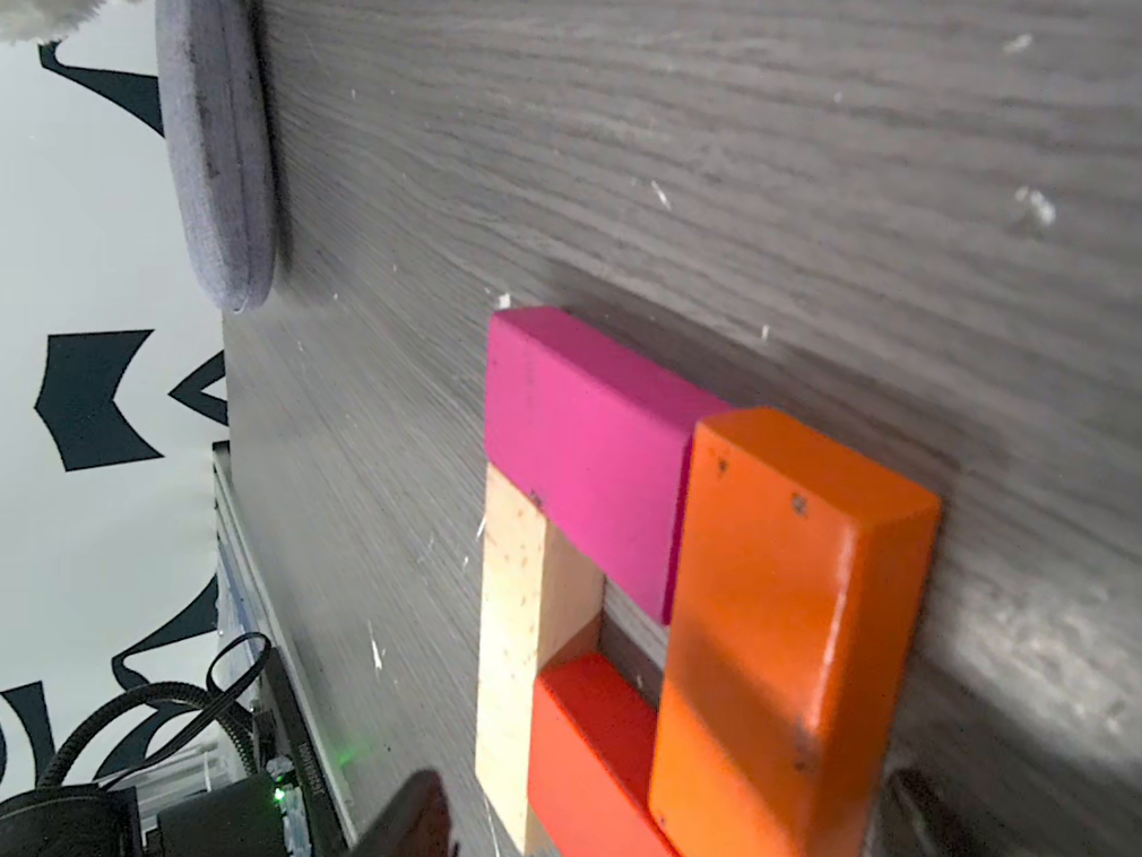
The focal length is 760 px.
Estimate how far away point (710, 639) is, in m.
0.099
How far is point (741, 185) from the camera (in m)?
0.107
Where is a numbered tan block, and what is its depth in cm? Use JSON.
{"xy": [539, 576], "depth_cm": 13.9}
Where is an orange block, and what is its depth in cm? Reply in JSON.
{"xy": [803, 533], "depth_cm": 8.5}
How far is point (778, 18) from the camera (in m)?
0.099
